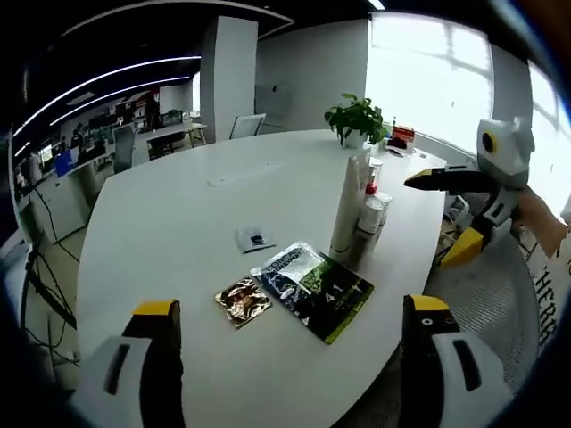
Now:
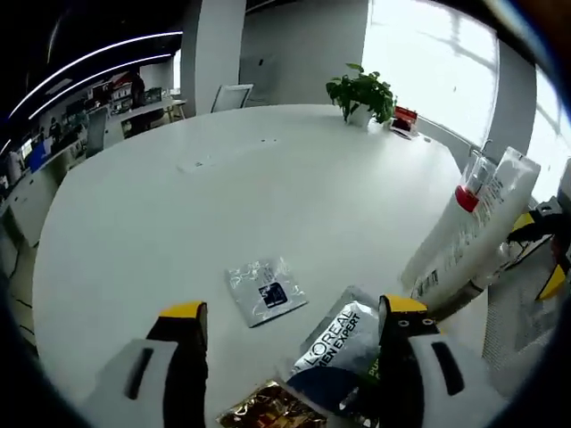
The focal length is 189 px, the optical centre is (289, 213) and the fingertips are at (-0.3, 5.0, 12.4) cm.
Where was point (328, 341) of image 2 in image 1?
[280, 262]
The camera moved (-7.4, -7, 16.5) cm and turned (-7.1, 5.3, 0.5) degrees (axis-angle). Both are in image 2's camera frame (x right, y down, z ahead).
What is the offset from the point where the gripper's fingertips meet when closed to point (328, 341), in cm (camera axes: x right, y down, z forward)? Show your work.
Same point in image 1: (280, 262)
Lens distortion: too large to triangulate
Estimated depth ~ 13.3 cm
Right of the camera ~ 3.4 cm
Down from the camera ~ 11.1 cm
Offset = (right, down, depth) - fingertips = (3.4, 11.1, 13.3) - (-0.3, 5.0, 12.4) = (3.7, 6.1, 0.9) cm
Between the fingers? no
